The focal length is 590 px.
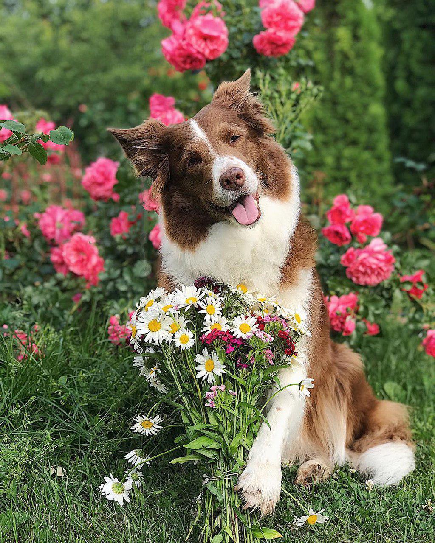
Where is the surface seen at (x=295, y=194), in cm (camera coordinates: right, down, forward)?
(38, -38, 293)

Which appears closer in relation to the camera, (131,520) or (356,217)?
(131,520)

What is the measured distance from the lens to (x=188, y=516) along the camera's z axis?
8.49 feet

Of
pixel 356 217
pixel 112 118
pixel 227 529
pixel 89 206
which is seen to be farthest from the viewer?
pixel 112 118

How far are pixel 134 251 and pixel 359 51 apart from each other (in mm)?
3274

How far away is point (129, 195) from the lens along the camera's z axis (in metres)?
4.35

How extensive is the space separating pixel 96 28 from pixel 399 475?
7.39 m

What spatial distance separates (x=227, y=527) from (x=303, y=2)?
359 centimetres

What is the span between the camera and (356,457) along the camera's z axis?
3.16m

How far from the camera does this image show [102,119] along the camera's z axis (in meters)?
7.91

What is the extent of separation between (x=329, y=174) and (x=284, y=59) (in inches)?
78.9

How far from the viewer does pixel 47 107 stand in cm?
911

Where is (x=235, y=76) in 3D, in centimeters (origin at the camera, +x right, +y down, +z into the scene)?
(13, -142, 430)

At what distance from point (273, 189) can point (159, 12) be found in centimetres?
220

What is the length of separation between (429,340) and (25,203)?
361cm

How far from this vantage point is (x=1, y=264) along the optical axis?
4.14 m

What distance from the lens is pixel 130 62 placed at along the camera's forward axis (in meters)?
8.42

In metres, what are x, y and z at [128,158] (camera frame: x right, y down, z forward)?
(-0.45, -0.57, 2.96)

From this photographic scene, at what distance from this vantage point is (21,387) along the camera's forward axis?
3.01 m

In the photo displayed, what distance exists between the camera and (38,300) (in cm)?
399

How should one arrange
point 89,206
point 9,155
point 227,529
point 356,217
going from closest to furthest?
point 227,529
point 9,155
point 356,217
point 89,206

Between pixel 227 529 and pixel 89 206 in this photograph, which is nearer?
pixel 227 529

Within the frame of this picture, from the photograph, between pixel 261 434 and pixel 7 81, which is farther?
pixel 7 81
